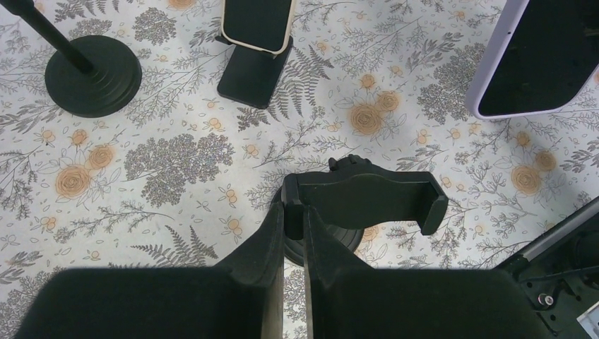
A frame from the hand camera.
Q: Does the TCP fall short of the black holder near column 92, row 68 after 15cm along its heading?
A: Yep.
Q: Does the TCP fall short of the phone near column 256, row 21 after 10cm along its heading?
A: Yep.
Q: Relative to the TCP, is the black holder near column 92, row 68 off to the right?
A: Nope.
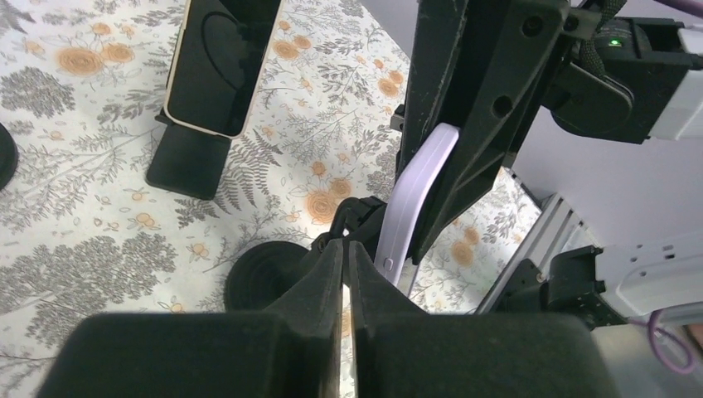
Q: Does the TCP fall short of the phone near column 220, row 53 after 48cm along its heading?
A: Nope.
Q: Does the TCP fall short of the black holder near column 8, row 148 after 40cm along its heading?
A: Nope.
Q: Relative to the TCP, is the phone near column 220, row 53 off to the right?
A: Nope.
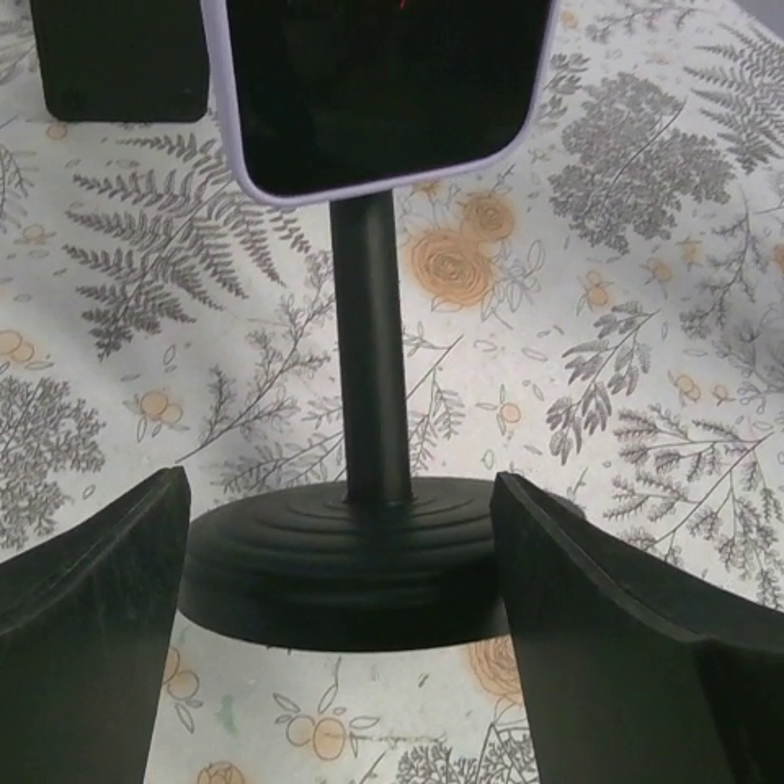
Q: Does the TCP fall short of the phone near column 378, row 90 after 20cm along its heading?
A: Nope.
